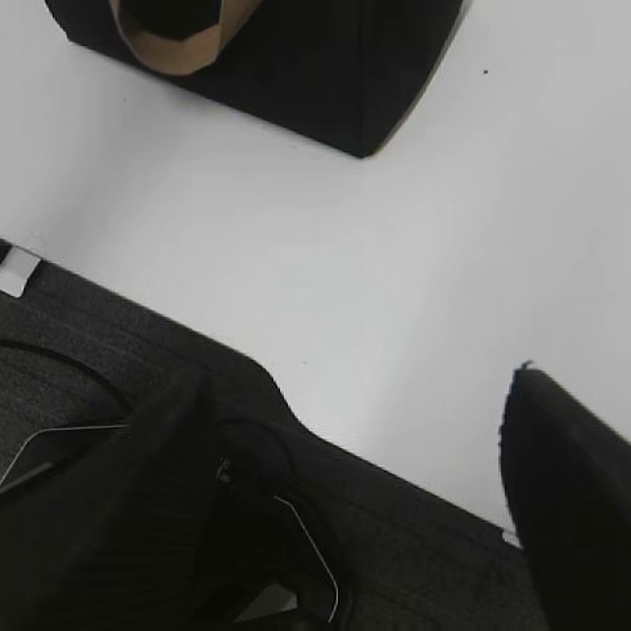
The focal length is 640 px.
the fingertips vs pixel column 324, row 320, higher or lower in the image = lower
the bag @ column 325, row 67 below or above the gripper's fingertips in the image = above
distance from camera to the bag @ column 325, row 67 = 36.3 centimetres
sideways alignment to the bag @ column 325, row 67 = left 1.4 centimetres
